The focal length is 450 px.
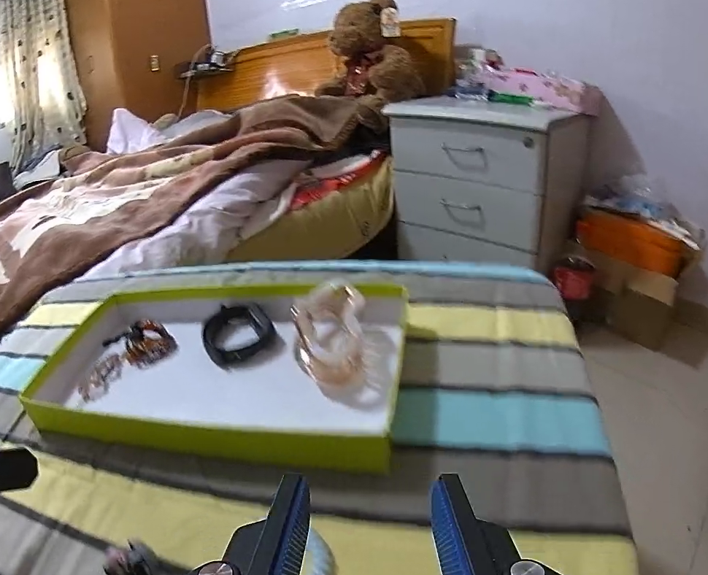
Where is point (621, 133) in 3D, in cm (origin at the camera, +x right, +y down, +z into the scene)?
(75.2, -48.5, 108.5)

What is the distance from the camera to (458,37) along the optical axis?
4.269 feet

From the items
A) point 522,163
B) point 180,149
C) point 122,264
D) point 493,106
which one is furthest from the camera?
point 180,149

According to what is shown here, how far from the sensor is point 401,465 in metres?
0.23

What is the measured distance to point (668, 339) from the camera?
1069mm

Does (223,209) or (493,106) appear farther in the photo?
(493,106)

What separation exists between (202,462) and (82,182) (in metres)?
1.66

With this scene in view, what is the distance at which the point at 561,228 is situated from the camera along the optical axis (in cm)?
108.0

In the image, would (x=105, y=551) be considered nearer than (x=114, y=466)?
Yes

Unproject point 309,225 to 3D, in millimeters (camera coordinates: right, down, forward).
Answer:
(-100, -142, 1008)

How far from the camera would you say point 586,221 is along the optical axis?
104.6 centimetres

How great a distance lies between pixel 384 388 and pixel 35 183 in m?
2.62

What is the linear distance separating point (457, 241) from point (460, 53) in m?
0.71

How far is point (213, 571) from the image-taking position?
6.9 centimetres

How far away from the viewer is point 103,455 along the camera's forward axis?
25.3 cm

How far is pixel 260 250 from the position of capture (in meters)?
0.93

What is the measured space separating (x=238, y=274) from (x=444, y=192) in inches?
28.03

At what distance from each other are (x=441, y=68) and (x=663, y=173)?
72.9 centimetres

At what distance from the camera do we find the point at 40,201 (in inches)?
57.34

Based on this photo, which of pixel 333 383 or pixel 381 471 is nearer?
pixel 381 471

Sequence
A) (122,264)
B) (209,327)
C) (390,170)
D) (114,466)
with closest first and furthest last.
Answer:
(114,466)
(209,327)
(122,264)
(390,170)

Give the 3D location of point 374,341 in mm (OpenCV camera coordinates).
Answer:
(15, 40, 332)

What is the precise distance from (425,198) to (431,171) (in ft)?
0.25
